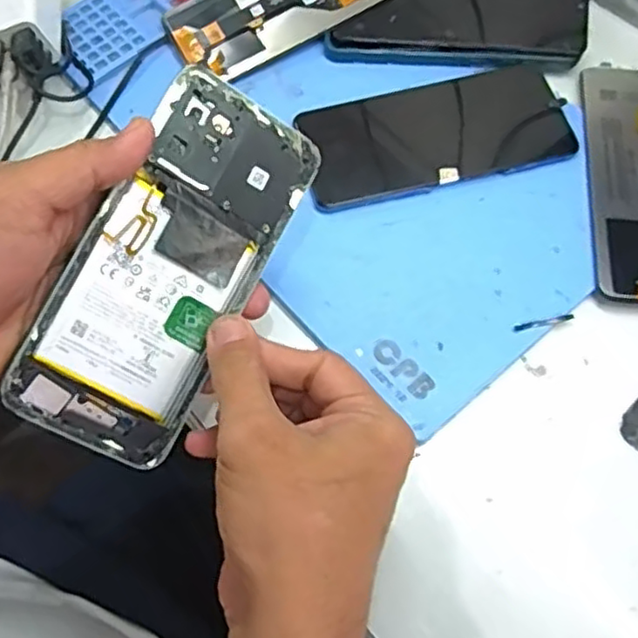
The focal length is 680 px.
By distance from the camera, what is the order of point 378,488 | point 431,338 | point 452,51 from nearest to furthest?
point 378,488, point 431,338, point 452,51

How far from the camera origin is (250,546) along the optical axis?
0.779 ft

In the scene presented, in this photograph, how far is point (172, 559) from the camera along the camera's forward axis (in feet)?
1.63

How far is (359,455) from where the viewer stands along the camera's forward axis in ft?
0.85

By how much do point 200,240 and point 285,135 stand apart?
0.06 metres

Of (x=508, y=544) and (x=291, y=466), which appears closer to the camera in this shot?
(x=291, y=466)

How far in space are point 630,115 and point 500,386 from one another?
0.20m

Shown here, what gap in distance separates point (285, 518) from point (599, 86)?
35.0cm

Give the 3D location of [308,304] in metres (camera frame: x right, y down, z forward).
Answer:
(-0.007, -0.008, 0.378)

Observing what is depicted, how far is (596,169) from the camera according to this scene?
41.2 cm

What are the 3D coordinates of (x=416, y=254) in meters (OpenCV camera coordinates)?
(0.054, -0.037, 0.391)

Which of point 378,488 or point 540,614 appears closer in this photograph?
point 378,488

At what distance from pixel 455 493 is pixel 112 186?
0.22 m

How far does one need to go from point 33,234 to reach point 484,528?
0.25 m

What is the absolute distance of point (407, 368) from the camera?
0.36 meters

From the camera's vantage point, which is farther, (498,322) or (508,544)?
(498,322)

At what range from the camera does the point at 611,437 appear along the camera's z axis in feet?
1.18

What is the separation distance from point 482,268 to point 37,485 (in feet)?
1.19

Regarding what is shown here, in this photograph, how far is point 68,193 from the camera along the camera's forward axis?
0.24 metres

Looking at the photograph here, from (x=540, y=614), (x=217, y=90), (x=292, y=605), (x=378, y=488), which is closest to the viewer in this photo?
(x=292, y=605)

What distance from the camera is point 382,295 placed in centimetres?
38.2

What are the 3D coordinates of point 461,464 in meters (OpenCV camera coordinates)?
(0.071, 0.073, 0.354)

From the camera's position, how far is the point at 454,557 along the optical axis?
336 millimetres
